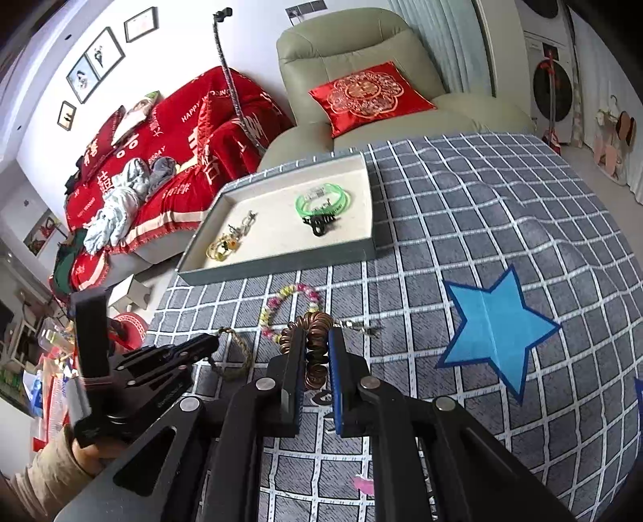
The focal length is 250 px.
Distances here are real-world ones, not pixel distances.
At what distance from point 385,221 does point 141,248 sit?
1456mm

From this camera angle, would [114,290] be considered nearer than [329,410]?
No

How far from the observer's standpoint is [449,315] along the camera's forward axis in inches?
7.89

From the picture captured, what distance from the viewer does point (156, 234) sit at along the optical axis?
111.0 cm

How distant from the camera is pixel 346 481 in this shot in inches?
5.65

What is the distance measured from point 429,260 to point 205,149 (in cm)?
93.9

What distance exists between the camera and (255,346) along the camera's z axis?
0.834 feet

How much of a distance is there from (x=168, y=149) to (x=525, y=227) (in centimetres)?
185.1

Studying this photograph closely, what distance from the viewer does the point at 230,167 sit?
877mm

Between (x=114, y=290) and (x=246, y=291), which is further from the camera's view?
(x=114, y=290)

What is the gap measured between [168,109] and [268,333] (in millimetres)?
1744

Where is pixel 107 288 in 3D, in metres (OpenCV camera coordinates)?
(-1.820, 0.127, 1.601)

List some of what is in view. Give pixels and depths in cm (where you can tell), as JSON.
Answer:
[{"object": "copper coil bracelet", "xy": [311, 325]}, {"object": "red cushion", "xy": [367, 96], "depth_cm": 74.6}, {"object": "red blanket", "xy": [173, 140], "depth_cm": 128.8}, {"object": "blue paper star", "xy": [494, 329], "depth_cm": 17.5}]

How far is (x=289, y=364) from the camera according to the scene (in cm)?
8.4

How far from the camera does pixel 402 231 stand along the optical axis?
0.281 metres

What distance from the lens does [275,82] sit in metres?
1.237

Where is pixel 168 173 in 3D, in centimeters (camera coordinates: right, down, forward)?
(-93.2, -64.4, 128.6)

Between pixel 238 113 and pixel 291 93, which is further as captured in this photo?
pixel 291 93
